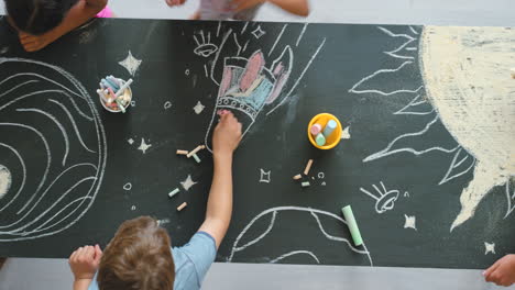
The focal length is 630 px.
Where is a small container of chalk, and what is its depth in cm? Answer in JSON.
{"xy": [325, 131], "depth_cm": 154.3}
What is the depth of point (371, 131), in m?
1.59
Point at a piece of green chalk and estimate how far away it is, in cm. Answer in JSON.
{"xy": [352, 225], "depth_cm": 153.6}
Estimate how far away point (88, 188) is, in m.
1.57
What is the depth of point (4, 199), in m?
1.57
